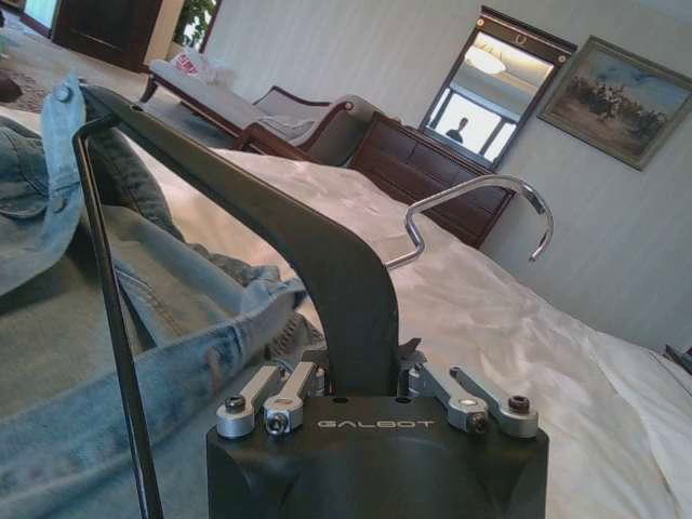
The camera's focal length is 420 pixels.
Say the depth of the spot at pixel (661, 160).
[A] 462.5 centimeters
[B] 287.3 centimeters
[B] 287.3 centimeters
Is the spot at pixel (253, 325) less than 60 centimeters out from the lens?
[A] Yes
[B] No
[A] Yes
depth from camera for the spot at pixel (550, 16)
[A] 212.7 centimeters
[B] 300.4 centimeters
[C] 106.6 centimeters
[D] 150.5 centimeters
[B] 300.4 centimeters
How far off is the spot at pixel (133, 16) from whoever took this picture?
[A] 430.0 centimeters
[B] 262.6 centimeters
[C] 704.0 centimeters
[A] 430.0 centimeters
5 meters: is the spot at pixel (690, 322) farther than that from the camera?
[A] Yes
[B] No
[B] No
